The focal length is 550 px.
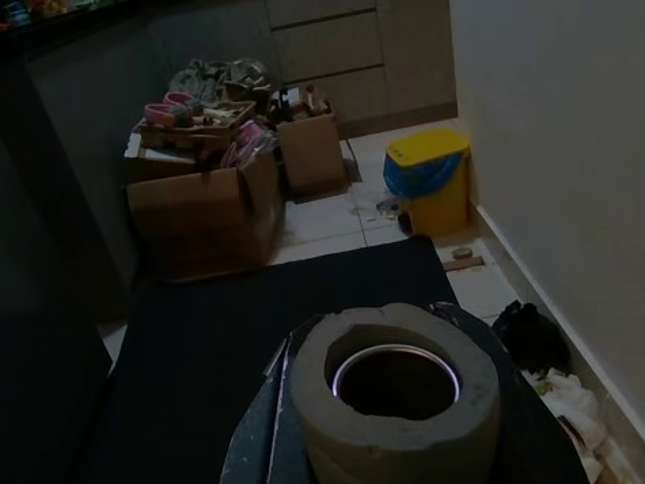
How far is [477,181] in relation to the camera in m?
1.567

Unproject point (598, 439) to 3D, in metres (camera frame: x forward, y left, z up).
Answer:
(0.935, -0.472, -0.337)

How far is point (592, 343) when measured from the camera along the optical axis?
3.282 feet

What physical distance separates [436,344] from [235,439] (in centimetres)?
2.9

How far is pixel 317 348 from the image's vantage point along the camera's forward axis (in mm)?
75

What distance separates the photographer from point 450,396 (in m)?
0.073

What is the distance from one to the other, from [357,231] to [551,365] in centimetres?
82.0

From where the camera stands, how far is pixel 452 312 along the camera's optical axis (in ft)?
0.274

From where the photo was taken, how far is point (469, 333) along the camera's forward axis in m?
0.079

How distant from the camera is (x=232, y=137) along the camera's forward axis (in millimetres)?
1699

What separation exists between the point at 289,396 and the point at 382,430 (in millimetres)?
14

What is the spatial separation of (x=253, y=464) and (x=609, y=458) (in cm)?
104.8

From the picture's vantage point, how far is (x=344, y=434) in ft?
0.209

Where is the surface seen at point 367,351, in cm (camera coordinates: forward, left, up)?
(7.6, -0.6, -1.5)

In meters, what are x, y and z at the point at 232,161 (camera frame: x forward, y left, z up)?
(1.676, 0.267, 0.244)

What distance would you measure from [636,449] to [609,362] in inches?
5.64

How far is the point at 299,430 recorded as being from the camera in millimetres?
71
